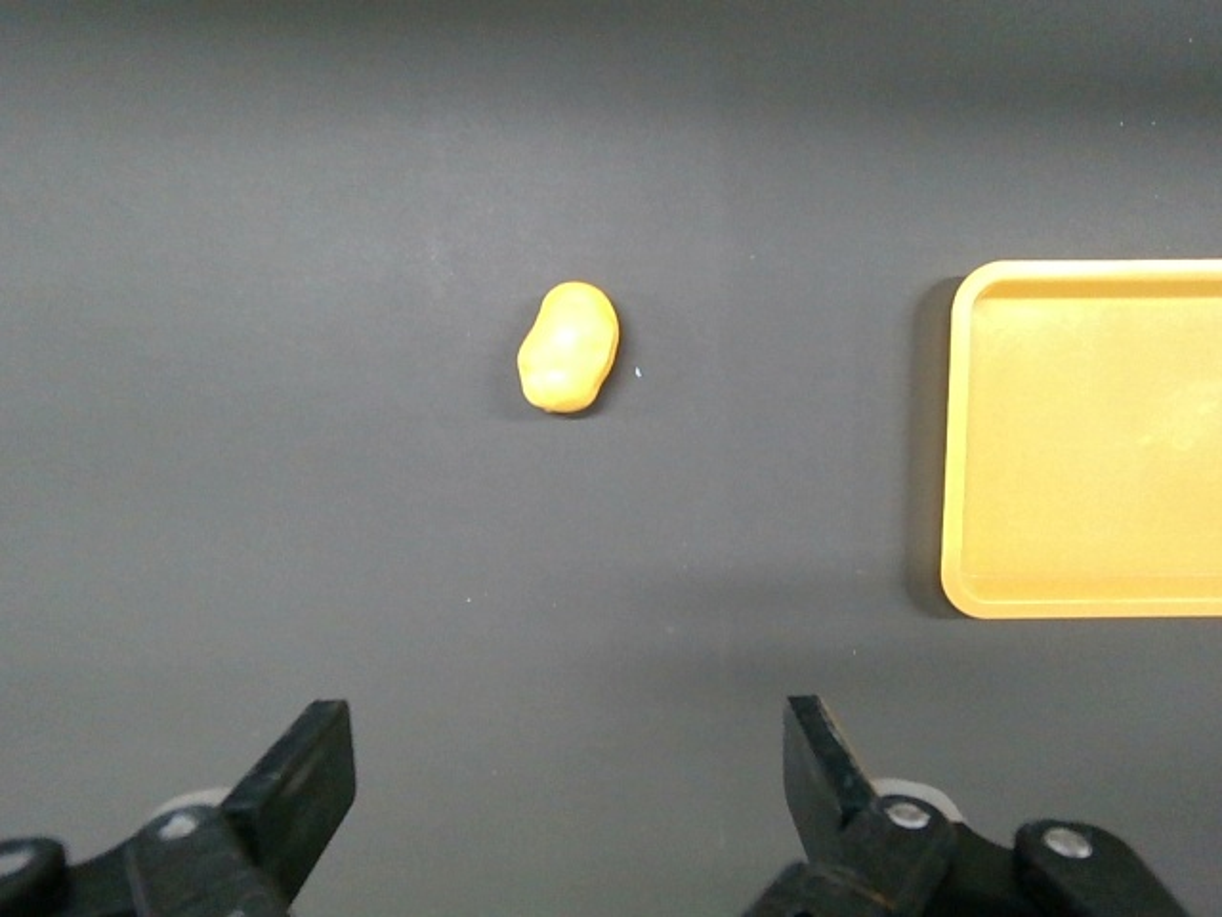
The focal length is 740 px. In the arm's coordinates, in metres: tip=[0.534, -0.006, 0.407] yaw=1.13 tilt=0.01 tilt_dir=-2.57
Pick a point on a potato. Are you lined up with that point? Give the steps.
Potato: pixel (568, 344)
Where the gripper would land: (609, 502)
Offset right in the image ≈ -0.025 m
Offset up in the image ≈ 0.118 m
Image right, in the arm's axes = (cos(yaw), sin(yaw)) = (cos(1.13), sin(1.13)) = (0.427, 0.904)
Image up, in the arm's axes = (-sin(yaw), cos(yaw)) = (-0.904, 0.427)
Move = offset right × image right + offset up × image up = -0.025 × (0.427, 0.904) + 0.118 × (-0.904, 0.427) = (-0.117, 0.028) m
New position = tip + move = (0.534, -0.006) + (-0.117, 0.028) = (0.417, 0.022) m
Length of the move = √((-0.117)² + 0.028²) = 0.120 m
Lined up (within 0.02 m)? 0.120 ≥ 0.02, so no
